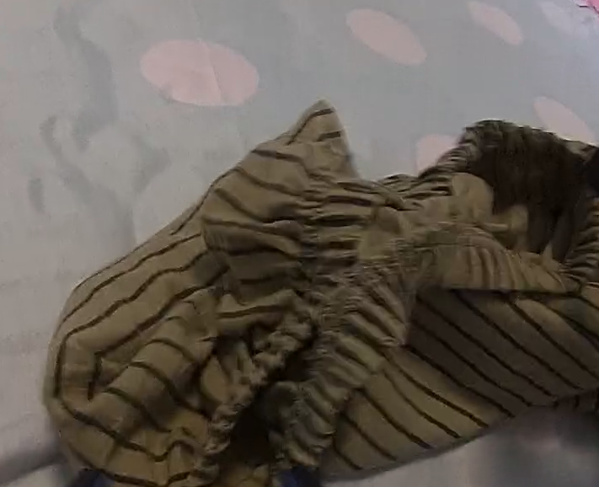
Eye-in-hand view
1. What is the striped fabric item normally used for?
Wearing as clothing.
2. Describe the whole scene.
A piece of olive-brown clothing with dark stripes lies bunched up, with its gathered elastic edges showing. Under it is a pale grey-blue surface with pink oval spots. The image is a little blurry, and there are dark shapes along the edges of the view.
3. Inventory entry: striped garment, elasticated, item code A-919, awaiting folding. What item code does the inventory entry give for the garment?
The item code is A-919.
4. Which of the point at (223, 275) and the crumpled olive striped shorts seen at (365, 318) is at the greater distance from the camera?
The point at (223, 275)
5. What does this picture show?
A crumpled striped garment with gathered elastic edges lies on a pale surface with pink spots.
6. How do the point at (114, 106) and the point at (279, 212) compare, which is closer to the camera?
The point at (279, 212)
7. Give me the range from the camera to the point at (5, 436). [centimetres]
20.2 centimeters
